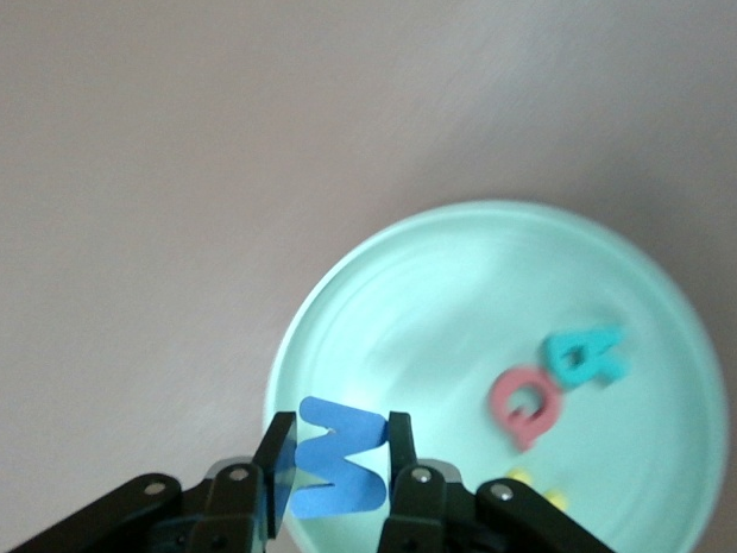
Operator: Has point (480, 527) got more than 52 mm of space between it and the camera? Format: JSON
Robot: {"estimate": true}
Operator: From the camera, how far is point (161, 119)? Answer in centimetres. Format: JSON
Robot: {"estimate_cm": 24.4}
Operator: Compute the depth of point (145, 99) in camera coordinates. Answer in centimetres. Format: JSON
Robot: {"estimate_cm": 24.5}
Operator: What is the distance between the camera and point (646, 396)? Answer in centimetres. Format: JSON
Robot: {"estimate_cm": 21.6}
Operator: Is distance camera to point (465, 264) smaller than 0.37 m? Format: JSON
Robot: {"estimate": true}
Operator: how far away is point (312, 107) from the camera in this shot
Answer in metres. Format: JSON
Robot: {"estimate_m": 0.237}
